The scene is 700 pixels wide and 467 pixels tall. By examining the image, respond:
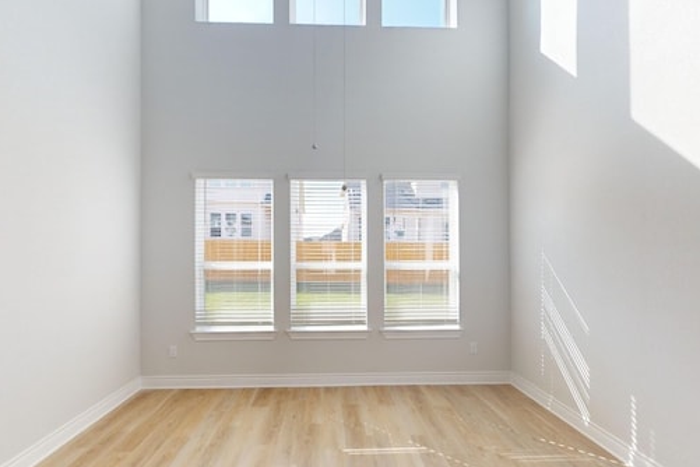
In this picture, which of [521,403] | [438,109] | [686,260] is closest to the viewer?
[686,260]

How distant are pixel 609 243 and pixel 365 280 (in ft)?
7.66

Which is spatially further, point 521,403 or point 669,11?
point 521,403

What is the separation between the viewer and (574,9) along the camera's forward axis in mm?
3648

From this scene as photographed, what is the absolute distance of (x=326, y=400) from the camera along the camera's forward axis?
4142mm

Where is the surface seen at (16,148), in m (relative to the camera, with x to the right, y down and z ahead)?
(-2.06, -0.52, 2.77)

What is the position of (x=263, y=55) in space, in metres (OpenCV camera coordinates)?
(-0.90, -1.84, 4.73)

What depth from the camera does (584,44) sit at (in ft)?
11.5

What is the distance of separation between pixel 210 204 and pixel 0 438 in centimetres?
265

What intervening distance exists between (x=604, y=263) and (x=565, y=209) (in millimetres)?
672

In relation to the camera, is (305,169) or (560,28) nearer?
(560,28)

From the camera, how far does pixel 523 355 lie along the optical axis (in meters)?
4.45

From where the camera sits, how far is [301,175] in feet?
15.5

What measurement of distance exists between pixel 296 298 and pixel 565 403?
2642 mm

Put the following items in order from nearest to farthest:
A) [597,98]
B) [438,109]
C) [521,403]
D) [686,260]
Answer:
[686,260]
[597,98]
[521,403]
[438,109]

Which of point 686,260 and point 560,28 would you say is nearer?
point 686,260

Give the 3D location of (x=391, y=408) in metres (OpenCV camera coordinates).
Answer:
(0.37, 1.55, 3.92)

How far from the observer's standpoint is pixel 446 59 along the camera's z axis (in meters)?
4.84

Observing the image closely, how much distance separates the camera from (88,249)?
11.9 ft

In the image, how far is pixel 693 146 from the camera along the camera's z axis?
2479 millimetres

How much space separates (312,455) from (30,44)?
3281 millimetres

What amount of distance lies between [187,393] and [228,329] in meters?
0.72

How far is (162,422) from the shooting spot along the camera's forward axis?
3.59 m
